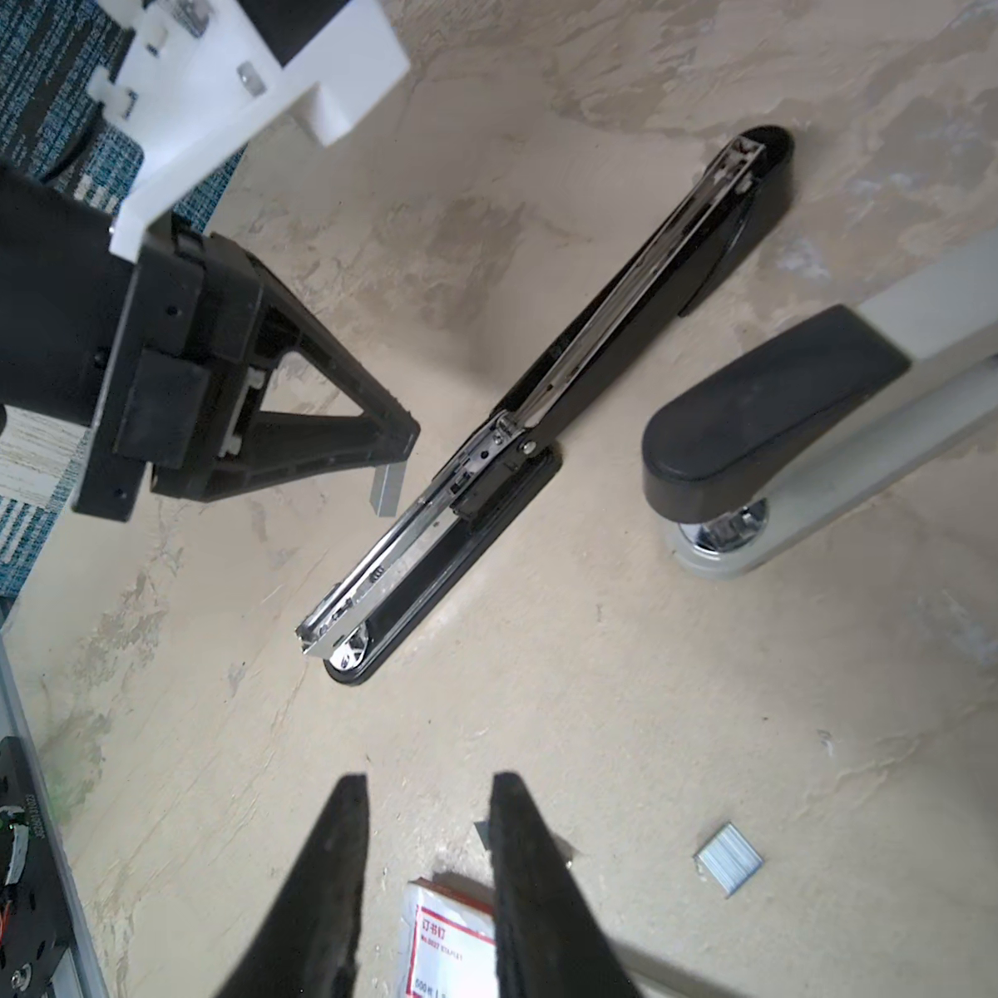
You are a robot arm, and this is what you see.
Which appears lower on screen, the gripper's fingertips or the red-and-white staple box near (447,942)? the red-and-white staple box near (447,942)
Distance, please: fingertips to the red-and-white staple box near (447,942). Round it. 15 cm
